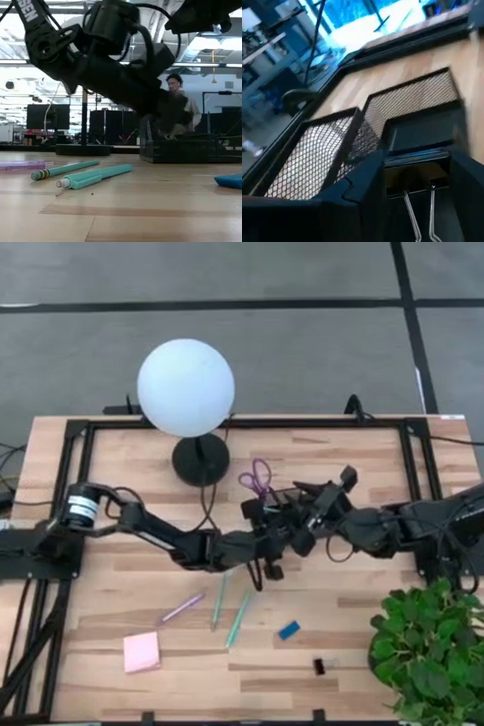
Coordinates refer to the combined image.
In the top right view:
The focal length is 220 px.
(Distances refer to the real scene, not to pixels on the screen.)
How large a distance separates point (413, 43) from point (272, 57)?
316.5 cm

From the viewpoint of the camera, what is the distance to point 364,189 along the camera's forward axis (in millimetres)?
66

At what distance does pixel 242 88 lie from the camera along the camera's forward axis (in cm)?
312.6

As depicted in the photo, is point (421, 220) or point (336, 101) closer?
point (421, 220)

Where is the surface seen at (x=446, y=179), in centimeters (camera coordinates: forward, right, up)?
(9.6, 3.9, -2.8)

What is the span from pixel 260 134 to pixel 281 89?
0.68m

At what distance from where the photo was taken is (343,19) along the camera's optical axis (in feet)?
10.23

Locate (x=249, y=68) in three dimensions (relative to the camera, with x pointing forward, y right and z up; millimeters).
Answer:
(3118, -1468, 681)

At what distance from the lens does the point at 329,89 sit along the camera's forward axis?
19.66 inches

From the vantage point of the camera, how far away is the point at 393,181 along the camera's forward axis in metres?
0.10

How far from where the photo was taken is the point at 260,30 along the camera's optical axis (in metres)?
3.11

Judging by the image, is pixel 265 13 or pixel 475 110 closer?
pixel 475 110

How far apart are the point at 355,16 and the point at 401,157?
3.27 m

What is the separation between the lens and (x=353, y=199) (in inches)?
2.39

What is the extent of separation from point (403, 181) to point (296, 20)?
361.8 centimetres

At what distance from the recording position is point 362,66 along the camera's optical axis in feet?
1.67

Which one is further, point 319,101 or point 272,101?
point 272,101
